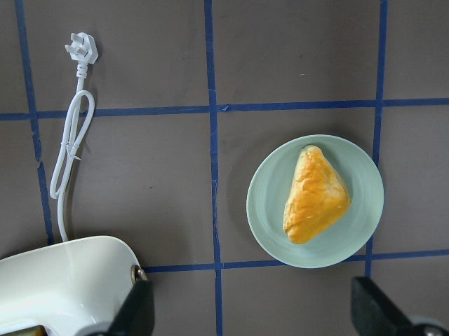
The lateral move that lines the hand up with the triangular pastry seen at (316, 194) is 10.7 cm to the right.
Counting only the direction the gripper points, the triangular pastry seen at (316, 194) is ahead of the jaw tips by 27.2 cm.
